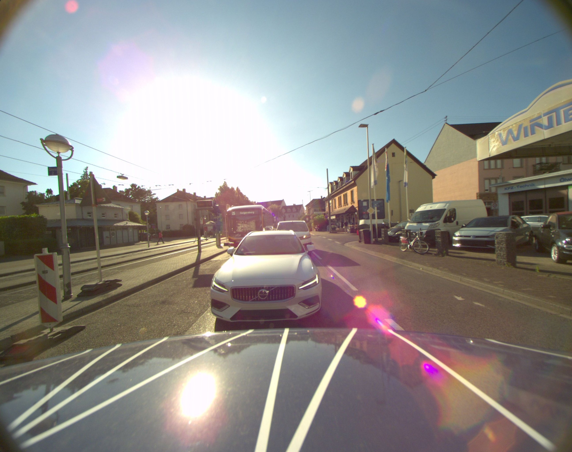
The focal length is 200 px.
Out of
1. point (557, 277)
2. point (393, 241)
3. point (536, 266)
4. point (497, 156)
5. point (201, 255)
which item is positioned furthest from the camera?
point (393, 241)

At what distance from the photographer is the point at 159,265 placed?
378 inches

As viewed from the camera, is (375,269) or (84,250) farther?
(84,250)

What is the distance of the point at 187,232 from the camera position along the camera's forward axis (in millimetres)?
50216

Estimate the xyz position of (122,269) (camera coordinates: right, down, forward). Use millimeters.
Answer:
(-7814, 1961, 9509)

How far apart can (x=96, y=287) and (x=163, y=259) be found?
6214 millimetres

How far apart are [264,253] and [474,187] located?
38.2 m

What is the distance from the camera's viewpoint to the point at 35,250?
18567 mm

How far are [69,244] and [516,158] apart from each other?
1466 inches

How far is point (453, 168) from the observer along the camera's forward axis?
109 feet

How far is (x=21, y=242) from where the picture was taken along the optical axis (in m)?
17.7

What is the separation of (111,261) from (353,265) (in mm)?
14543

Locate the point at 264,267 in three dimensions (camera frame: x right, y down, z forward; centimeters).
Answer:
(-41, 71, 366)

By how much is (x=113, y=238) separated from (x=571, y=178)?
43678mm

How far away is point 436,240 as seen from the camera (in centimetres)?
834

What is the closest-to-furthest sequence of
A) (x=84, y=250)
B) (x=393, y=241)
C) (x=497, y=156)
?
(x=497, y=156), (x=393, y=241), (x=84, y=250)

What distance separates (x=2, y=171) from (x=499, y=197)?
62187 millimetres

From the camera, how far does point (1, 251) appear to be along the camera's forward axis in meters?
17.8

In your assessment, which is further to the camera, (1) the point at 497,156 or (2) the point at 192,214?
(2) the point at 192,214

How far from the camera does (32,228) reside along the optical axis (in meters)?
19.0

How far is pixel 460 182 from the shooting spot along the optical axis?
3216 centimetres

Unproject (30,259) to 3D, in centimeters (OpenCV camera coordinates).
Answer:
(-2100, 256, 1645)

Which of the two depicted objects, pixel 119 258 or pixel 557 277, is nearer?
pixel 557 277
